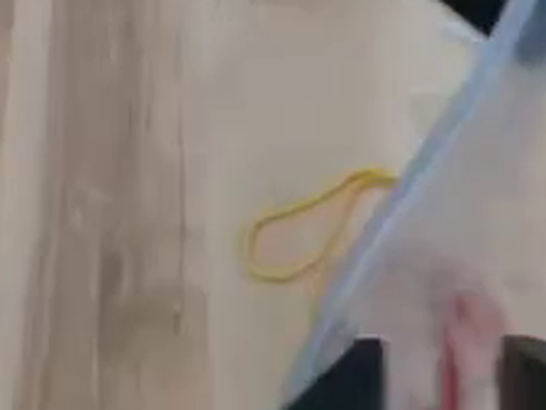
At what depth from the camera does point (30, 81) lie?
378 millimetres

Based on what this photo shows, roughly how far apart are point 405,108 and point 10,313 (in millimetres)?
191

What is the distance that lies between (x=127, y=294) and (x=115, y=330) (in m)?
0.02

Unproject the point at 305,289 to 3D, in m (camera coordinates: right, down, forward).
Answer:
(0.014, 0.035, 0.324)

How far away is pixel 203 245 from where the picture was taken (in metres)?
0.34

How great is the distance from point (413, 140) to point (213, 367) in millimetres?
135

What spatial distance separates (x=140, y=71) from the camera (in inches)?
14.93

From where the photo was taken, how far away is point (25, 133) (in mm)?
365

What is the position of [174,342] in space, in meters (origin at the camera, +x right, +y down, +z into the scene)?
(-0.038, 0.055, 0.316)

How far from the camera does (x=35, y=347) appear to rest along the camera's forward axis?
1.043 ft

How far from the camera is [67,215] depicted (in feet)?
1.13

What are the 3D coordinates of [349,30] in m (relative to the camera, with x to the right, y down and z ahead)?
(0.039, -0.085, 0.387)

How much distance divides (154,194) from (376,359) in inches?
10.29

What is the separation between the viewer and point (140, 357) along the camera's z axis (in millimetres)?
314

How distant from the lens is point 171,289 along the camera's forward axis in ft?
1.07

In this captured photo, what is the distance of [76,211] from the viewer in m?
0.35

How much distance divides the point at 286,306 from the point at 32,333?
0.10m
